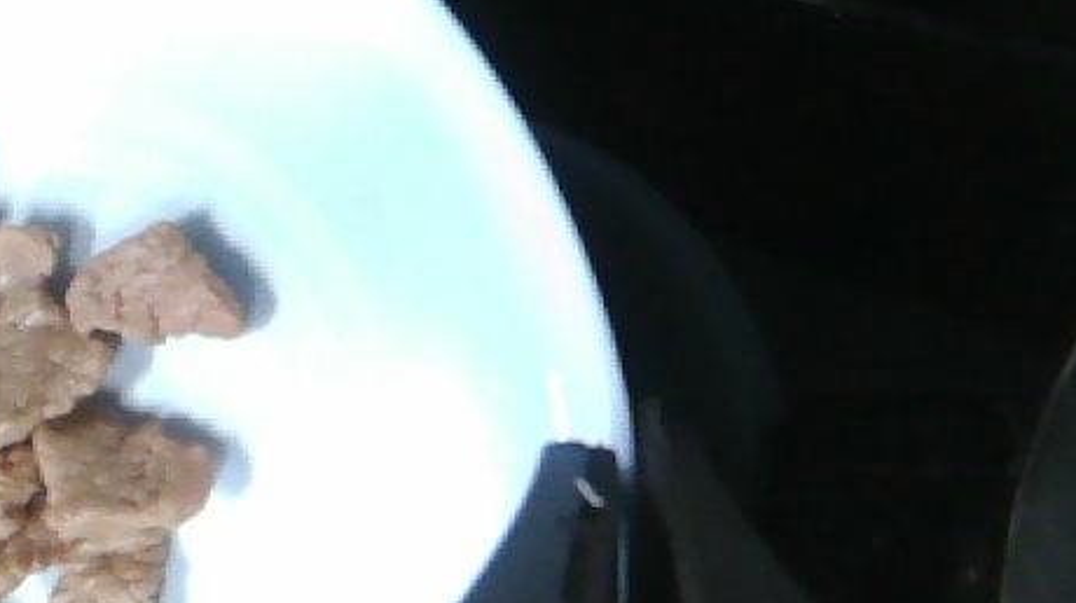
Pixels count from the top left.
### Scanning sideways across the image, starting from which edge, right or left, would the meat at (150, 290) turn up later?
right

### Moving sideways, through which edge could the meat leave the frame only after the longer trip: left or right?
right

